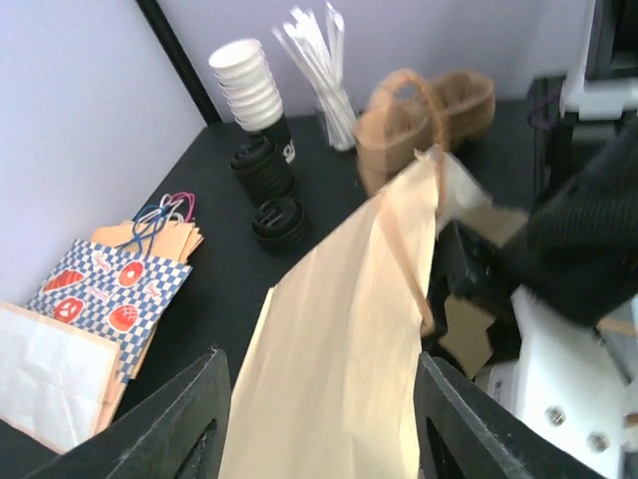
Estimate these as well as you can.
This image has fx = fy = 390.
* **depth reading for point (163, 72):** 86.8 centimeters
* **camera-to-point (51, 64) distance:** 64.8 centimeters
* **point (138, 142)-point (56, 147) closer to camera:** Point (56, 147)
